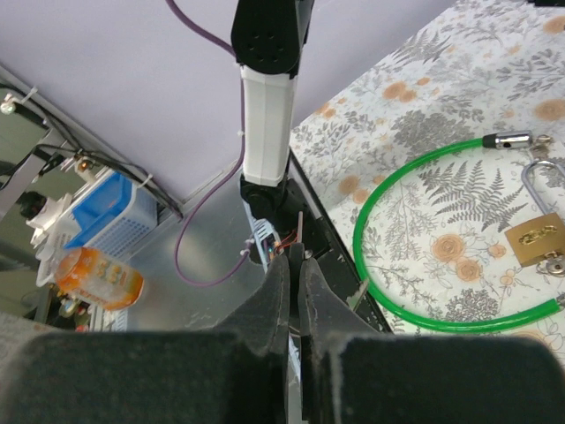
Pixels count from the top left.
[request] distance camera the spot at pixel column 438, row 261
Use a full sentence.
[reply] In this image, the depth of the spot at pixel column 438, row 261 is roughly 469 millimeters.
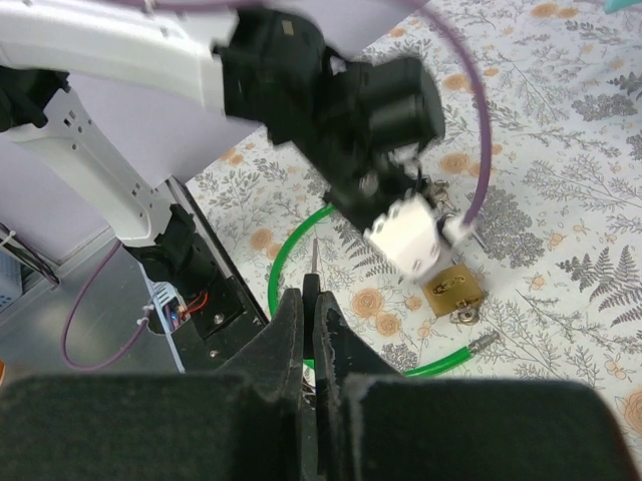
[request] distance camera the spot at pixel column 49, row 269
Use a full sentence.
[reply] In this image, the depth of the spot at pixel column 49, row 269 is roughly 808 millimeters.
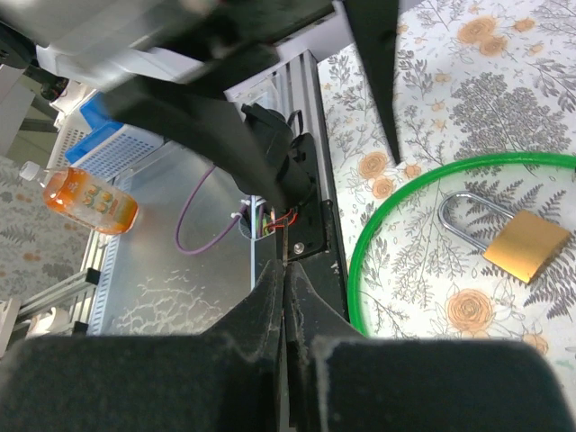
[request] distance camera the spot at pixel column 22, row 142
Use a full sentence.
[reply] In this image, the depth of the spot at pixel column 22, row 142 is roughly 2499 millimeters.
